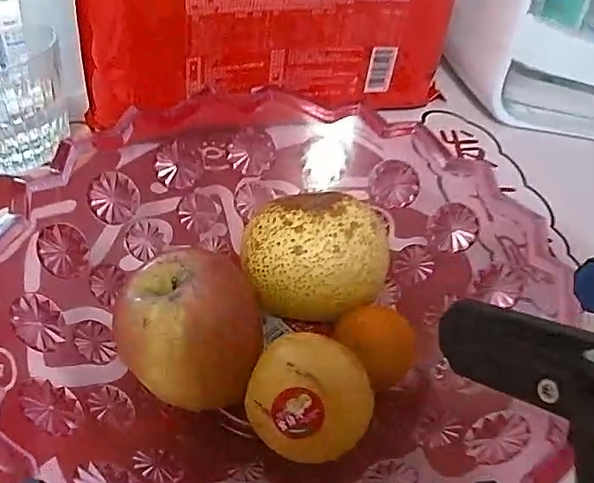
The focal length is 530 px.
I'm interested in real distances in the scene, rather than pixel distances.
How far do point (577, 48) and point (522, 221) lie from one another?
228 mm

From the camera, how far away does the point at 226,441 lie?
0.729 ft

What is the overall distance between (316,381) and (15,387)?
116mm

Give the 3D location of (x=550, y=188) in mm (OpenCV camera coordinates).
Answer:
(210, -52, 408)

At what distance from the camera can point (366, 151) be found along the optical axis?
1.016 feet

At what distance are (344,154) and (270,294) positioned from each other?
109 mm

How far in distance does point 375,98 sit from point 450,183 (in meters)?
0.16

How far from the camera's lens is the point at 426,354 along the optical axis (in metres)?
0.26

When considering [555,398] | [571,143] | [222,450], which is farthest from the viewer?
[571,143]

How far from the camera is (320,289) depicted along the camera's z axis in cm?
24.0

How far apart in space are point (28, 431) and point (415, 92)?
39.3cm

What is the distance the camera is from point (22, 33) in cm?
37.1

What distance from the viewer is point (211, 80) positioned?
36.0 cm

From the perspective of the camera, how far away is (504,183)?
400 mm

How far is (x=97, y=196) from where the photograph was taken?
0.868 ft

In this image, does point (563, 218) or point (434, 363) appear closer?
point (434, 363)

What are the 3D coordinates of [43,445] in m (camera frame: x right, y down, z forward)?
(-0.090, 0.069, 0.162)

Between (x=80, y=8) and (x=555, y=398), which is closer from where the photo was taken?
(x=555, y=398)

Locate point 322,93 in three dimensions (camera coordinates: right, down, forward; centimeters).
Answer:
(2.1, -11.6, 40.4)

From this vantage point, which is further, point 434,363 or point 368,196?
point 368,196

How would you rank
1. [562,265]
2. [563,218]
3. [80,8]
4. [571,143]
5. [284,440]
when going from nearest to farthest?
[284,440]
[562,265]
[80,8]
[563,218]
[571,143]

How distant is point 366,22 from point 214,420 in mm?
294

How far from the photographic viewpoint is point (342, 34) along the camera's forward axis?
37.0 centimetres
